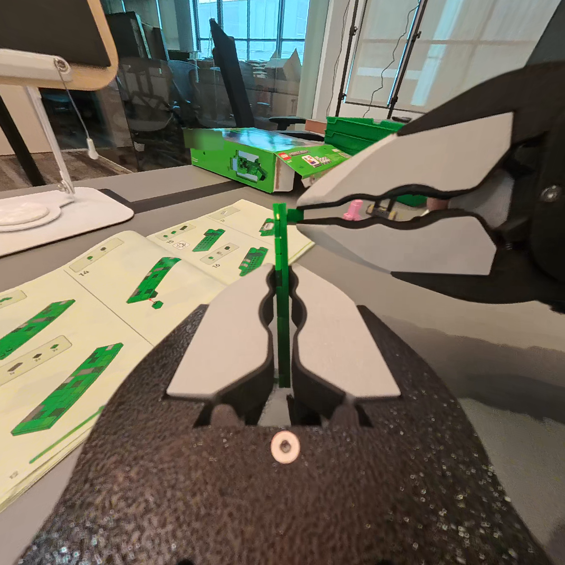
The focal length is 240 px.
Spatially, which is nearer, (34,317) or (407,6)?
(34,317)

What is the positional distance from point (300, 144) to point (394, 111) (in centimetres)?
390.6

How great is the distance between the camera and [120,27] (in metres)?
3.27

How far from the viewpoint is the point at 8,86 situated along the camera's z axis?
229.2cm

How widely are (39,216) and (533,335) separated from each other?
59.2 cm

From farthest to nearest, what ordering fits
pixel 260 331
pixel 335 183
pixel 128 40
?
pixel 128 40
pixel 335 183
pixel 260 331

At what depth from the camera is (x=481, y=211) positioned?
11.3cm

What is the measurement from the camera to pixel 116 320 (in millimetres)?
202

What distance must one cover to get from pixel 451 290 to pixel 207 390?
11.5 centimetres

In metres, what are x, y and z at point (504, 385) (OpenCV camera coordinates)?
(0.183, 0.085, 0.195)

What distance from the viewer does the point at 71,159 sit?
262.0 cm

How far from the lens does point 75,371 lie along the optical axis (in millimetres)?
169

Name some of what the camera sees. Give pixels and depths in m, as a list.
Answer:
- open instruction booklet [122,290]: 0.223 m
- green cardboard box [244,156]: 0.480 m
- flat green brick plate [281,241]: 0.115 m
- grey table [458,351]: 0.218 m
- small green brick [295,214]: 0.132 m

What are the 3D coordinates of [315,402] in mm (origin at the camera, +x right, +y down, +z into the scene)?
(10, 36, 72)

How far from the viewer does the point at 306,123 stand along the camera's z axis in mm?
839

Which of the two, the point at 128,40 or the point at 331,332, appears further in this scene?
the point at 128,40

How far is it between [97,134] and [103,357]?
165.94 inches

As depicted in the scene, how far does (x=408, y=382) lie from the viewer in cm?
6.7
